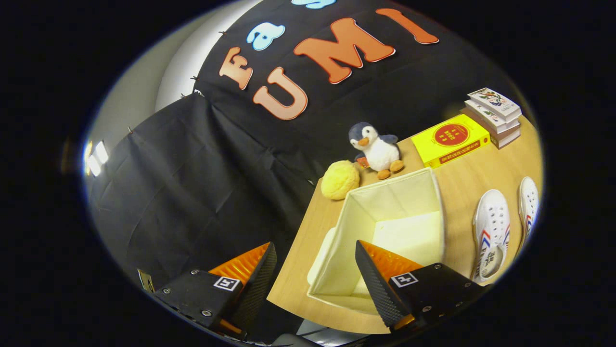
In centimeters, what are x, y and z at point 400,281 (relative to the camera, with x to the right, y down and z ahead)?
(5.0, 6.7, 6.1)

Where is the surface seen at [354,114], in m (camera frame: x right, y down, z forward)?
(0.194, -0.353, 0.672)

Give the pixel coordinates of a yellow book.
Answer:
(452, 140)

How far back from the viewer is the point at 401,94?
0.507 metres

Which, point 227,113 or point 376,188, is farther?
point 227,113

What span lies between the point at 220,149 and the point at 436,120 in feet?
3.888

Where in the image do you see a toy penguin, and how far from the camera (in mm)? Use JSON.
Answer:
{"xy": [378, 150], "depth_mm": 492}

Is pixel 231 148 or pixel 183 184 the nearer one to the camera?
pixel 183 184

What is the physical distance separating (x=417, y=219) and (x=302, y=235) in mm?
450

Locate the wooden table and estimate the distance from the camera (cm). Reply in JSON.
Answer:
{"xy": [298, 260], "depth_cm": 48.7}

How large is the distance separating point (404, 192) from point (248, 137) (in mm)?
980

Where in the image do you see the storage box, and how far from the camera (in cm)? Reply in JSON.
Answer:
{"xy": [385, 202], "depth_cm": 32.7}

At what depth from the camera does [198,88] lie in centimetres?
77.9

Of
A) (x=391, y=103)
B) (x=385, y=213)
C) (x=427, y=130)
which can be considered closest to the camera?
(x=385, y=213)

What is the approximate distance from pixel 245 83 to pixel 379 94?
73.2 centimetres

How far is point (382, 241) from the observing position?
1.114 feet

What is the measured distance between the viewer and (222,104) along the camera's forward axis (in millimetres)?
841

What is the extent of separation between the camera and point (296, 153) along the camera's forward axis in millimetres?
968

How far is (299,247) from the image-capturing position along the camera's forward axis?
1.813ft

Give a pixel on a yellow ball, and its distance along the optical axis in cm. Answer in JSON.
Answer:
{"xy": [340, 180], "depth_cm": 56.7}

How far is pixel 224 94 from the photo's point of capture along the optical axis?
0.783 m

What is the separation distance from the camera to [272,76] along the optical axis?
0.627m
